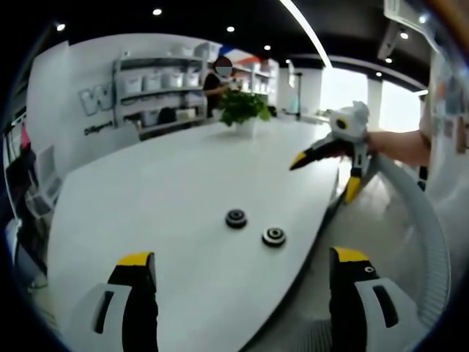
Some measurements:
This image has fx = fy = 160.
### How wide does the small round metal wheel at <235, 219> measure?
[A] 7.0 centimeters
[B] 2.5 centimeters
[C] 4.2 centimeters
C

### Is the small round metal wheel at <235, 219> farther from the camera than the potted plant, or is it the other way around?
[A] the small round metal wheel
[B] the potted plant
B

### What is the distance between the potted plant at <242, 108> and the small round metal wheel at <235, 219>, measured point to point?
[A] 74.7 centimeters
[B] 43.5 centimeters
A

